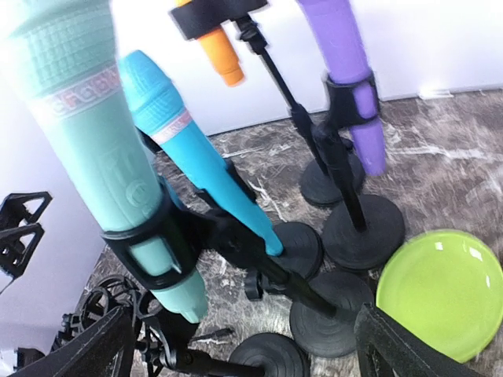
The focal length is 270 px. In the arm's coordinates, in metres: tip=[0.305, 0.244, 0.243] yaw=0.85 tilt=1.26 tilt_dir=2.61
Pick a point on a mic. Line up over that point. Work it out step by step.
Mic: at (58, 42)
Where the gripper would land: (353, 361)
Error right in the picture ≈ -0.001 m
Error up in the picture ≈ 0.045 m
Picture right, in the arm's axes = (cos(yaw), sin(yaw)) = (cos(0.85), sin(0.85)) = (0.660, 0.751)
Picture up, in the arm's axes = (-sin(yaw), cos(yaw)) = (-0.751, 0.660)
Move = error right · picture right + error up · picture up = -0.001 · (0.660, 0.751) + 0.045 · (-0.751, 0.660) = (-0.034, 0.029) m
New position = tip + move = (0.305, 0.244) + (-0.034, 0.029) = (0.271, 0.273) m
Distance to move = √((-0.034)² + 0.029²) = 0.045 m
Already lined up (within 0.02 m)? 0.045 ≥ 0.02, so no
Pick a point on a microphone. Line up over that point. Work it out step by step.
Microphone: at (217, 46)
Where the gripper would land: (353, 361)
Error right in the picture ≈ -0.011 m
Error up in the picture ≈ 0.252 m
Picture right, in the arm's axes = (cos(yaw), sin(yaw)) = (cos(0.85), sin(0.85)) = (0.660, 0.751)
Picture up, in the arm's axes = (-sin(yaw), cos(yaw)) = (-0.751, 0.660)
Move = error right · picture right + error up · picture up = -0.011 · (0.660, 0.751) + 0.252 · (-0.751, 0.660) = (-0.197, 0.158) m
New position = tip + move = (0.305, 0.244) + (-0.197, 0.158) = (0.108, 0.402) m
Distance to move = √((-0.197)² + 0.158²) = 0.253 m
Already lined up (within 0.02 m)? 0.253 ≥ 0.02, so no
